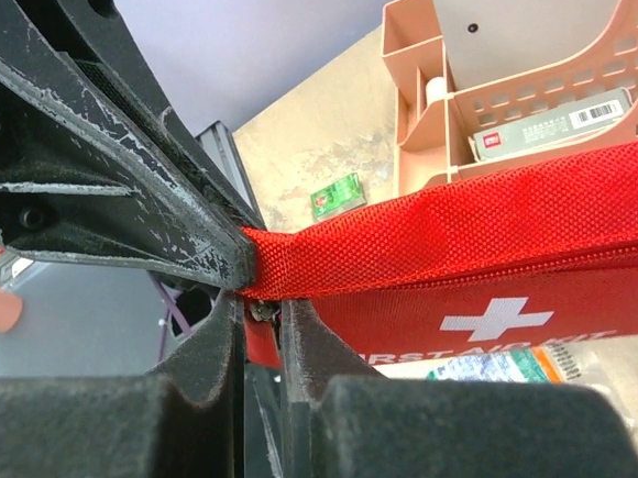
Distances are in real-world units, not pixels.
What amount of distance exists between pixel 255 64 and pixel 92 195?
23.48 inches

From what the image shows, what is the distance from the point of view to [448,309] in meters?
0.155

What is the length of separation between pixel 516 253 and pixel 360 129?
492mm

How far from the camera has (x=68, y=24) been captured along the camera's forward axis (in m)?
0.113

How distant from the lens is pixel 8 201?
0.130 m

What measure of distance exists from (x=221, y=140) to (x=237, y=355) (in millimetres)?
653

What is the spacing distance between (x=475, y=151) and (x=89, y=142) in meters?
0.368

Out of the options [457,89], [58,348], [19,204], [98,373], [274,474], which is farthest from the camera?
[58,348]

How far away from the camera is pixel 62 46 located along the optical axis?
4.55 inches

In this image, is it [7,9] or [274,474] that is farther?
[274,474]

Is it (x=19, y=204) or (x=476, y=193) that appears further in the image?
(x=19, y=204)

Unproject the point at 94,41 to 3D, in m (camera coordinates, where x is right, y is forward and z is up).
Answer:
(-0.057, 0.114, 0.050)

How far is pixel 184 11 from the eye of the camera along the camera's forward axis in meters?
0.589

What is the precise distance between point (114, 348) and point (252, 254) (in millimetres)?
547

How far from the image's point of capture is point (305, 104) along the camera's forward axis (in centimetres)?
66.0

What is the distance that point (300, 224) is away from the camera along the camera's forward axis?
0.556 m

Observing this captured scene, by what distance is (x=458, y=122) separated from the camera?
434mm

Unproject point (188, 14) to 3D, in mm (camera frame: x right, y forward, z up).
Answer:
(-167, 594, 286)

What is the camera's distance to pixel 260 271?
4.76 inches

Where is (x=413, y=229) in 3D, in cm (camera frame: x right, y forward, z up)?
(2.2, 11.4, 0.2)

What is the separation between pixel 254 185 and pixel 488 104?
30.8 cm

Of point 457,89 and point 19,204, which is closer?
point 19,204

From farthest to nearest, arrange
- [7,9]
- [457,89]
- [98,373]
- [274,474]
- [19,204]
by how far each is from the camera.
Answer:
[98,373] > [457,89] > [274,474] > [19,204] > [7,9]
